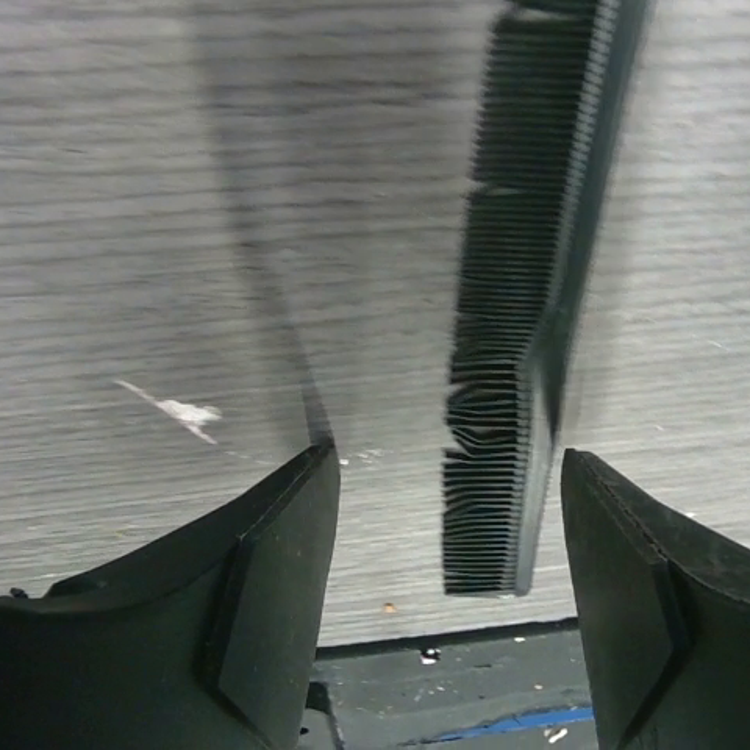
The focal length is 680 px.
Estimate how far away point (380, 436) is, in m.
0.148
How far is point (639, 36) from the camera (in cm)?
10.0
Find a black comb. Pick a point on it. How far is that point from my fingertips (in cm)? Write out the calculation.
Where the fingertips would meet: at (444, 459), depth ≈ 14.9 cm
Black comb: at (563, 50), depth ≈ 10.0 cm
Forward = object depth − fingertip depth = 10.0 − 14.9 = -4.9 cm
Right of the fingertips ≈ 1.9 cm
Down from the fingertips ≈ -6.7 cm
Straight-line distance = √(forward² + right² + down²) = √((-4.9)² + 1.9² + (-6.7)²) = 8.5 cm
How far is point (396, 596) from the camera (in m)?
0.190
